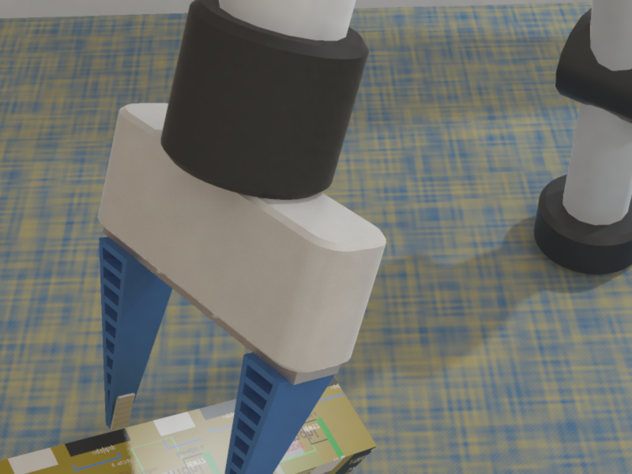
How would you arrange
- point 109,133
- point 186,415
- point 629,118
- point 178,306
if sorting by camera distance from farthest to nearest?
point 109,133
point 178,306
point 629,118
point 186,415

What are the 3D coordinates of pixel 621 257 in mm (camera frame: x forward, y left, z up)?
(761, -205, -14)

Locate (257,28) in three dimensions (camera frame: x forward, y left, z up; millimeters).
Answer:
(359, 19, 66)

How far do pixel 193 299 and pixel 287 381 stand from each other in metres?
0.054

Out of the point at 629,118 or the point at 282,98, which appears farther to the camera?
the point at 629,118

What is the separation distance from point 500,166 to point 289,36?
0.520 meters

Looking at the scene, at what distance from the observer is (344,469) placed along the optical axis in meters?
0.489

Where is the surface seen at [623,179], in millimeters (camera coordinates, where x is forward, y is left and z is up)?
(734, -200, 37)

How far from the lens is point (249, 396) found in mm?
396

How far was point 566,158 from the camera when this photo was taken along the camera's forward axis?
865mm

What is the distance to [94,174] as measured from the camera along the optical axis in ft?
2.811

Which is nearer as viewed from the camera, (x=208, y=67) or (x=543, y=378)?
(x=208, y=67)

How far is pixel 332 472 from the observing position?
481 millimetres

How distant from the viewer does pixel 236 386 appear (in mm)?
706

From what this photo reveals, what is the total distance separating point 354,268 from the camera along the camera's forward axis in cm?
36.6

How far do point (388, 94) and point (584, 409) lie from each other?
34.1 cm

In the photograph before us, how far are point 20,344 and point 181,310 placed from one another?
10.5 centimetres

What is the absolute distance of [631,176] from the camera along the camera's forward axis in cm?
73.6

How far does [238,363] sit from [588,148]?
262mm

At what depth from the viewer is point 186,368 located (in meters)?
0.717

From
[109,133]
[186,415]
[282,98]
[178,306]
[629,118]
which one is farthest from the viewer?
[109,133]

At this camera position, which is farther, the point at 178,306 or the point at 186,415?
the point at 178,306

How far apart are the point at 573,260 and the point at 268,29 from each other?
453 millimetres
